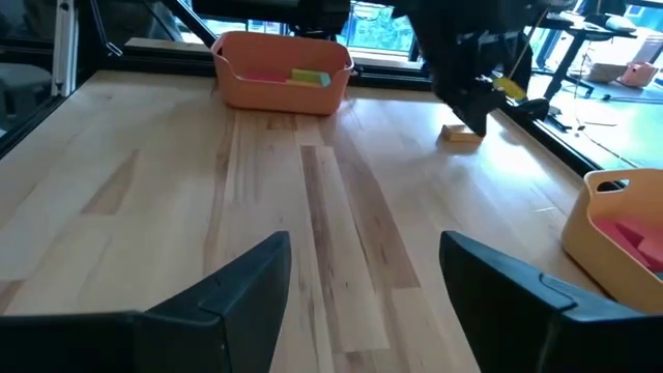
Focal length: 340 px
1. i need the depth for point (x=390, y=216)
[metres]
0.365
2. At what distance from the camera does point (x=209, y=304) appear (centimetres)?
6.2
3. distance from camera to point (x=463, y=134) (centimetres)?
52.2
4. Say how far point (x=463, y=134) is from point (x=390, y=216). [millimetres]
238
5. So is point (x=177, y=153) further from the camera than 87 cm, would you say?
no
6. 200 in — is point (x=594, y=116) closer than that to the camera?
yes
